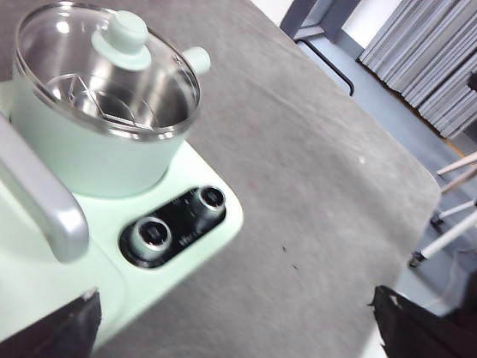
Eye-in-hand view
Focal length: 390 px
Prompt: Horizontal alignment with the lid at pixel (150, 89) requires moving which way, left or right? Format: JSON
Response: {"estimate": "left"}

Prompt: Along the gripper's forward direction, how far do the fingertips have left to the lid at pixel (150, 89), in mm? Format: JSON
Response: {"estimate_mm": 289}

